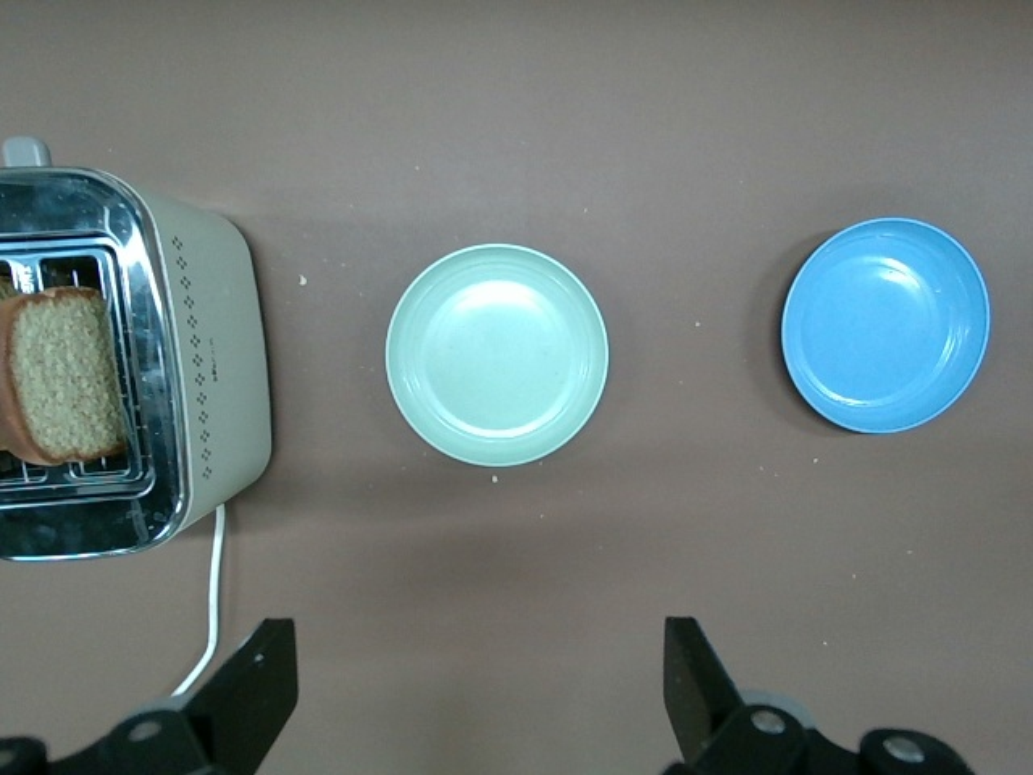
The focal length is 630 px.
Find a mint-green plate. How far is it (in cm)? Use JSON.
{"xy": [496, 335], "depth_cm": 57.5}
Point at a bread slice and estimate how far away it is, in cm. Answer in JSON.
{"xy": [58, 378], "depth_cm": 37.0}
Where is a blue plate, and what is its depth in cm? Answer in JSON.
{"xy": [888, 305], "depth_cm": 58.6}
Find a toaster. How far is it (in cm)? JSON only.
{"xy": [167, 262], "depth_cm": 40.2}
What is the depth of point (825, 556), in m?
0.622
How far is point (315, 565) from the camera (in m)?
0.599
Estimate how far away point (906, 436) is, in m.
0.609
